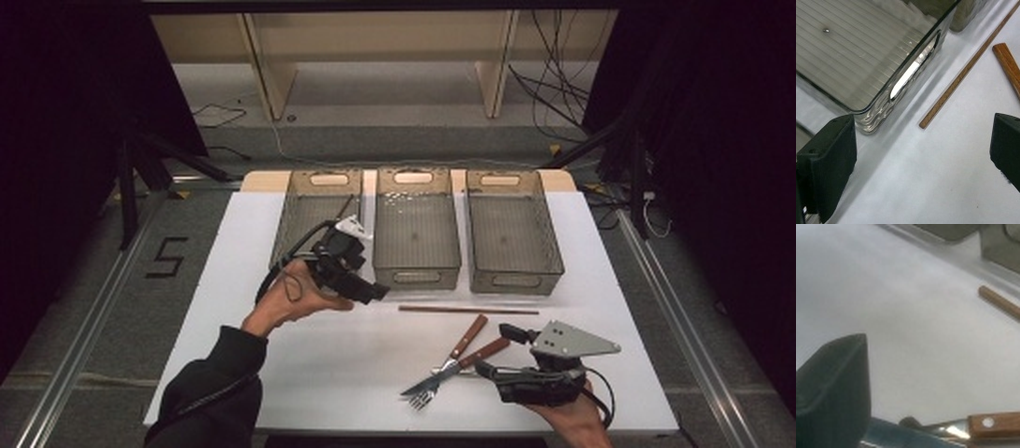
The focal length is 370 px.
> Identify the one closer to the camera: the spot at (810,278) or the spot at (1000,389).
the spot at (1000,389)
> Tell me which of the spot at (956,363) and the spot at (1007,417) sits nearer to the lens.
the spot at (1007,417)
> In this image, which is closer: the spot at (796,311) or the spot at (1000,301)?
the spot at (1000,301)
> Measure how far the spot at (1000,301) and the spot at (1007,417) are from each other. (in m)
0.108 meters
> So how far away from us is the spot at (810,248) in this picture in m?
0.390 meters
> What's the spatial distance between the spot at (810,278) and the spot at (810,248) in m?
0.054 meters
